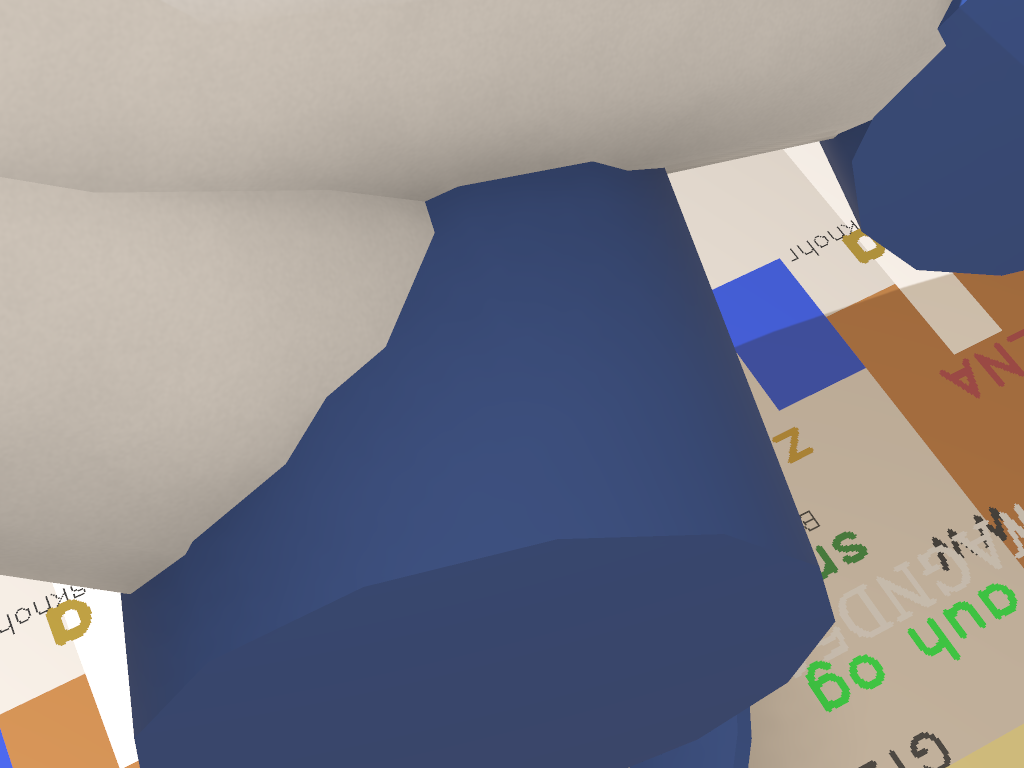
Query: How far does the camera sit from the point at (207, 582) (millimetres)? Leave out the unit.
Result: 182
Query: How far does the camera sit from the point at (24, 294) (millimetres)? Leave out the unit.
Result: 155
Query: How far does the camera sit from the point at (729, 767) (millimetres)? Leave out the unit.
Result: 371
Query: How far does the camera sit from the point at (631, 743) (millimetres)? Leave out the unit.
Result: 245
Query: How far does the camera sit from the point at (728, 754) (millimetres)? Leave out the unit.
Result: 373
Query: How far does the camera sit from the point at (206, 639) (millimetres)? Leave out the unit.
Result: 178
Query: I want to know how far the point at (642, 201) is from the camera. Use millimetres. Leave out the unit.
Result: 221
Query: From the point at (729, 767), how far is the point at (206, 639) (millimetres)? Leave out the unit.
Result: 226
